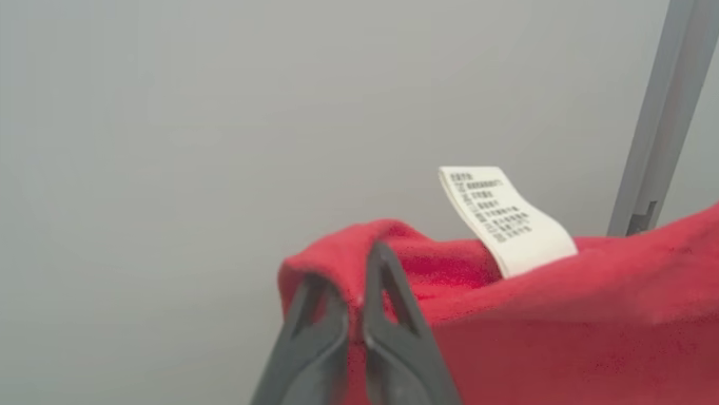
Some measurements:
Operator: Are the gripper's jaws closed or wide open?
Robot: The jaws are closed together at their tips.
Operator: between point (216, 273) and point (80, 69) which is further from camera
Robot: point (216, 273)
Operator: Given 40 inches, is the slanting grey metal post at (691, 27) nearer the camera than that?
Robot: yes
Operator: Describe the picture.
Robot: A dark gripper holds up a red piece of fabric with a white printed label, in front of a plain grey background with a metal strip at the right.
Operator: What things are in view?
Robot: Red fabric, white label, gripper jaws, grey background, metal strip
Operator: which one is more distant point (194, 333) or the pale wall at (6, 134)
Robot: point (194, 333)
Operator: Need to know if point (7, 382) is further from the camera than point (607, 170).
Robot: no
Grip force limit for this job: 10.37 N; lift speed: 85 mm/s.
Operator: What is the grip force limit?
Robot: The grip force limit is 10.37 N.
